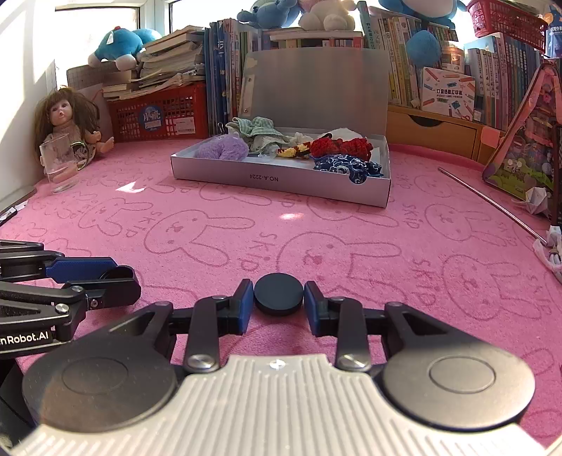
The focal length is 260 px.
> the metal rod seen at [492, 203] vs the doll seen at [67, 119], which is further away
1. the doll
2. the metal rod
1.
> Depth to the flat black disc seen at [278, 294], please.
1. 8.1 centimetres
2. 2.4 centimetres
3. 15.1 centimetres
4. 4.4 centimetres
3.
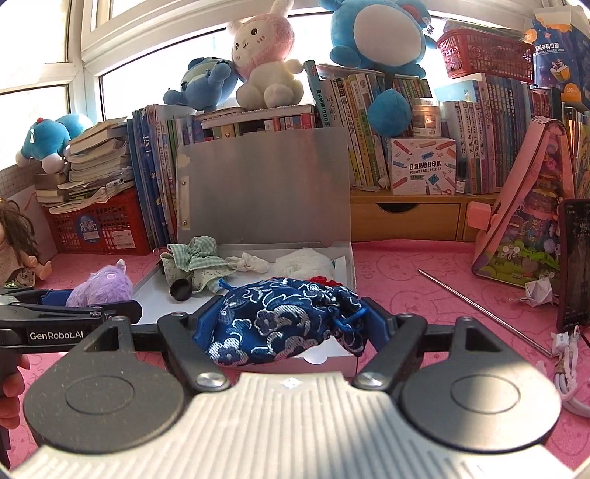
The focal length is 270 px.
> the pink playhouse seen at [524, 228] vs the blue embroidered pouch seen at [284, 321], which is further away
1. the blue embroidered pouch
2. the pink playhouse
2.
> Depth to the metal rod seen at [483, 310], please.
1. 42.9 centimetres
2. 27.7 centimetres
2.
